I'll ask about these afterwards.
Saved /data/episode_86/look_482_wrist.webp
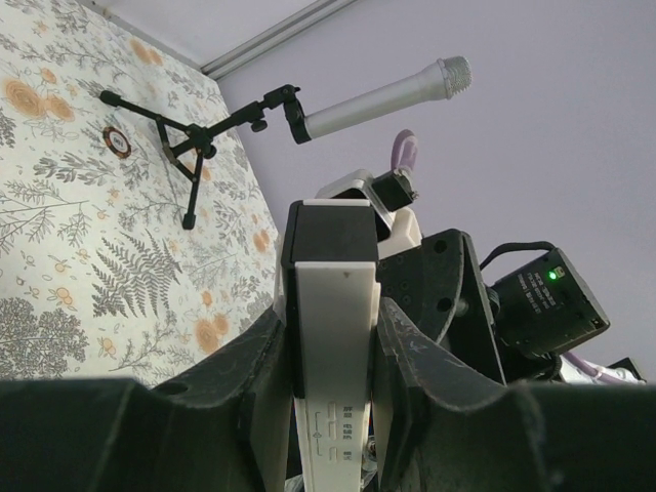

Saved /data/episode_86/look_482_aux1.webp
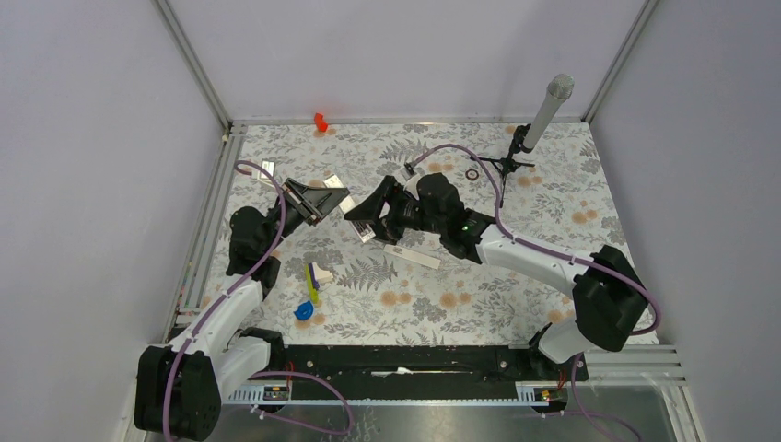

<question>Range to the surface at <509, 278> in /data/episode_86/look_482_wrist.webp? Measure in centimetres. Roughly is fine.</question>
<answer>28 centimetres</answer>
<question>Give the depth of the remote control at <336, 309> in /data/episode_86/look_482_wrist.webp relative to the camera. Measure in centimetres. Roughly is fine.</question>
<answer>11 centimetres</answer>
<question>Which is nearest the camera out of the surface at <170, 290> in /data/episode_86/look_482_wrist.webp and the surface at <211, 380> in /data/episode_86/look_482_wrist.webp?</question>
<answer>the surface at <211, 380> in /data/episode_86/look_482_wrist.webp</answer>
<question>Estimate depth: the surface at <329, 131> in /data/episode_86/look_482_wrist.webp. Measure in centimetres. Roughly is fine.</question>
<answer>57 centimetres</answer>
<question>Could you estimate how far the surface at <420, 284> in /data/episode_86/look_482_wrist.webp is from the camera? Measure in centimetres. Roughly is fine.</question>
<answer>21 centimetres</answer>
